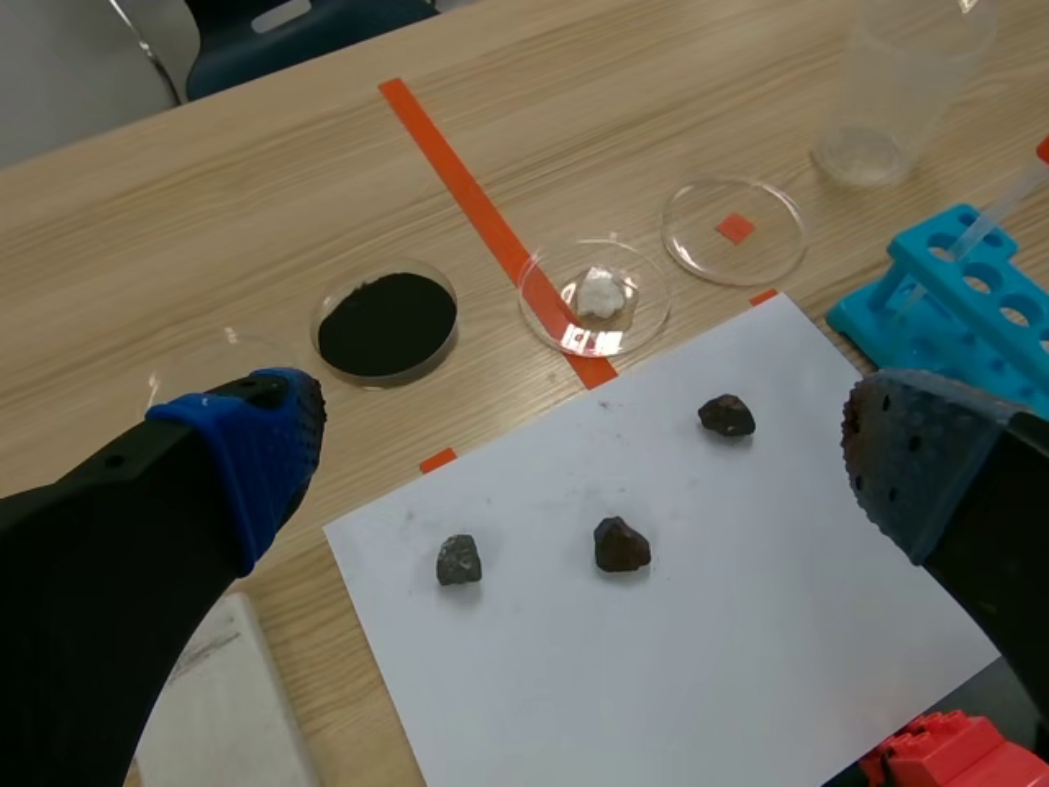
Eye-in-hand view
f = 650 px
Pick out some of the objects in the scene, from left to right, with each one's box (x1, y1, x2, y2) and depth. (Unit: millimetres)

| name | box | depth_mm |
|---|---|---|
| petri dish | [144, 326, 302, 410] | 384 |
| petri dish | [311, 259, 457, 389] | 384 |
| white paper sheet | [326, 297, 995, 787] | 308 |
| dark rock | [436, 535, 482, 585] | 296 |
| petri dish | [518, 238, 670, 357] | 379 |
| dark rock | [593, 516, 651, 572] | 298 |
| petri dish | [661, 175, 808, 285] | 414 |
| dark rock | [698, 394, 756, 438] | 330 |
| red plastic object | [716, 213, 756, 246] | 414 |
| clear plastic cup | [813, 0, 997, 185] | 351 |
| blue test tube rack | [828, 205, 1049, 416] | 289 |
| plastic pipette | [897, 138, 1049, 318] | 258 |

